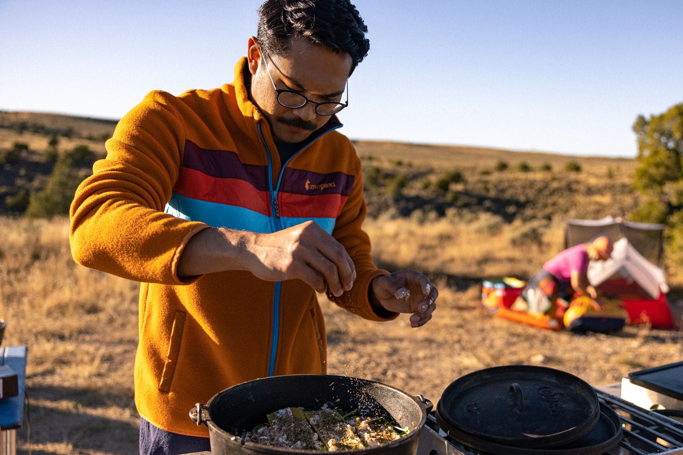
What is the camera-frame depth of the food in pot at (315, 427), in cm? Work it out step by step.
Edge pixels: (256, 425), (409, 432)
True size across the view ≈ 36.7 cm
Apparent size = √((409 - 256)² + (432 - 425)²) = 153 px
Focal length ≈ 560 px
Depth = focal length × true size / apparent size = 560 × 36.7 / 153 = 134.3 cm
